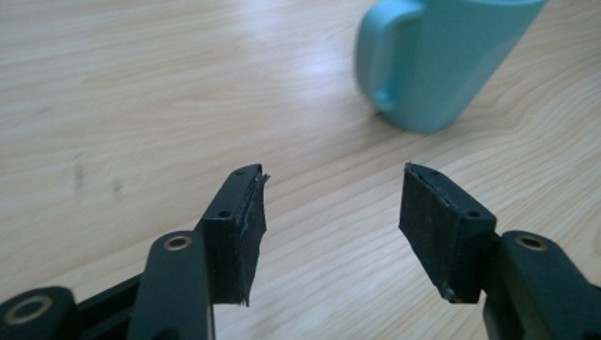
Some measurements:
From where this photo was taken, how far away is the point at (x=554, y=88) in millimeters? Roughly is fine. 278
The point at (x=550, y=68) closer than 400 mm to the lens? yes
Is the point at (x=82, y=31) farther from the camera than the point at (x=355, y=169), or is it the other way around? point at (x=82, y=31)
Is the camera more than 480 mm away from the point at (x=170, y=60)? no
What's the distance from my viewpoint to the point at (x=226, y=204) in millimeters? Roughly is fine. 79
Can you tell if the point at (x=557, y=50) is more than 230 mm away from the camera? yes
